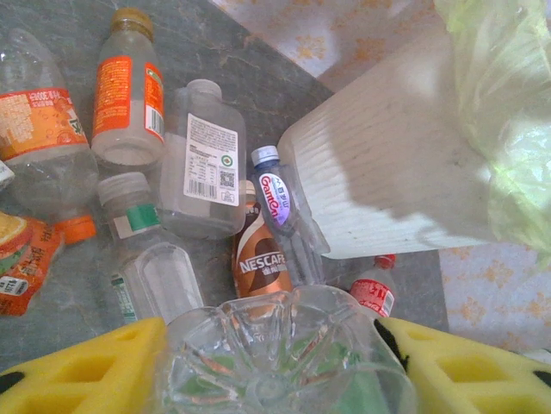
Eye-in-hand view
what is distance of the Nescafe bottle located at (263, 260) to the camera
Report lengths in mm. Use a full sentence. Relative to the camera, the Nescafe bottle located at (263, 260) sits at a depth of 338 mm.
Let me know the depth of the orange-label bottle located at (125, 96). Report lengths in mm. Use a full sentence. From where the picture was taken, the orange-label bottle located at (125, 96) is about 276 mm away.
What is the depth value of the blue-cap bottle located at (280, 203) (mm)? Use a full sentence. The image puts the blue-cap bottle located at (280, 203) at a depth of 382 mm.
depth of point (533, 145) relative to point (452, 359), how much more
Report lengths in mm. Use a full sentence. Subtracting the depth of point (452, 359) from that of point (533, 145) gives 172 mm.
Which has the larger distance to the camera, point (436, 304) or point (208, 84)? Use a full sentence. As for point (436, 304) and point (208, 84), the farther away is point (436, 304).
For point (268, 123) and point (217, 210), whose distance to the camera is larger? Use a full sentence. As for point (268, 123) and point (217, 210), the farther away is point (268, 123).
